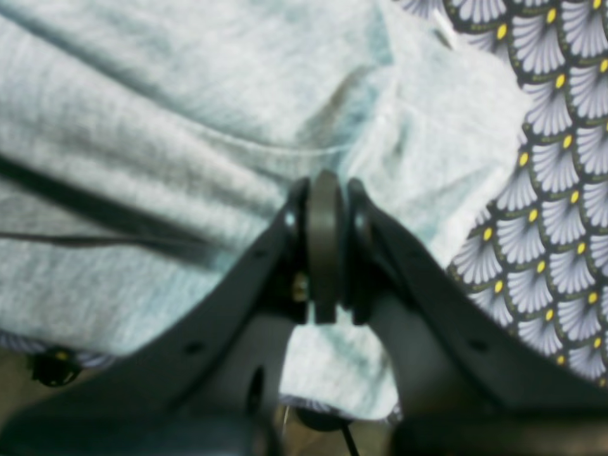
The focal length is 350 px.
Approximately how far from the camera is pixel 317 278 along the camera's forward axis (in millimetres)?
92

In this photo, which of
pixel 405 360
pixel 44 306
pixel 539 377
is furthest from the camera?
pixel 44 306

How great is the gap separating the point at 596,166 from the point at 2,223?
9.87 inches

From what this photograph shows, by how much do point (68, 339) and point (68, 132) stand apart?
0.07 metres

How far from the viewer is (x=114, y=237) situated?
0.420 ft

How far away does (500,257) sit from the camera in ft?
0.53

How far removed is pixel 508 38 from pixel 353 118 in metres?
0.09

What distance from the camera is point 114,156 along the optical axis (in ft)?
0.40

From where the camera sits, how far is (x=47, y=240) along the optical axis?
0.405ft

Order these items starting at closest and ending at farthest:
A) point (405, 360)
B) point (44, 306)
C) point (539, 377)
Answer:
point (539, 377) < point (405, 360) < point (44, 306)

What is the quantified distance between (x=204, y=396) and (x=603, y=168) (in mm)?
208

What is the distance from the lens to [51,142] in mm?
119

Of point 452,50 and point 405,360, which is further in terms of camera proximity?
point 452,50

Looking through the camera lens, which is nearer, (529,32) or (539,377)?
(539,377)

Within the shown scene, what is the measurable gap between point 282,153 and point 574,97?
145mm

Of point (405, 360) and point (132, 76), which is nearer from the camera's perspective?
point (405, 360)

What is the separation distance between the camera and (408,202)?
13.2 cm

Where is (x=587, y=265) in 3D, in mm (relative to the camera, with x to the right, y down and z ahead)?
(150, 20, 169)

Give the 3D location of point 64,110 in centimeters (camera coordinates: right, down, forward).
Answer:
(-7.4, -3.7, 11.7)

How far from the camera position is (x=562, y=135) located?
0.512ft

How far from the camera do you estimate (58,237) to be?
0.407 ft

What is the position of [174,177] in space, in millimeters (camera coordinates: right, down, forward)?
(-42, -17, 120)
